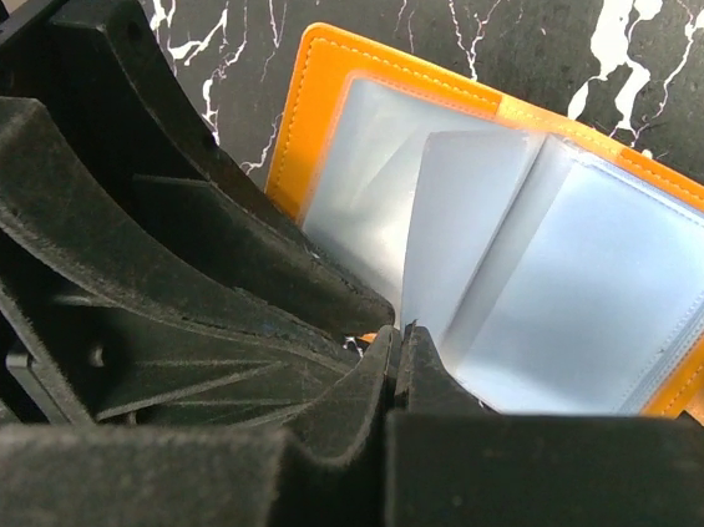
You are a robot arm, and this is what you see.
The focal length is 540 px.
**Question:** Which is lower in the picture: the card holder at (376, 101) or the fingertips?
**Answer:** the fingertips

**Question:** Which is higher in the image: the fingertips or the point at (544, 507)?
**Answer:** the fingertips

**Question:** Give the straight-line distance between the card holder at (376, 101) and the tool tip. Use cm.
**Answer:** 6.7

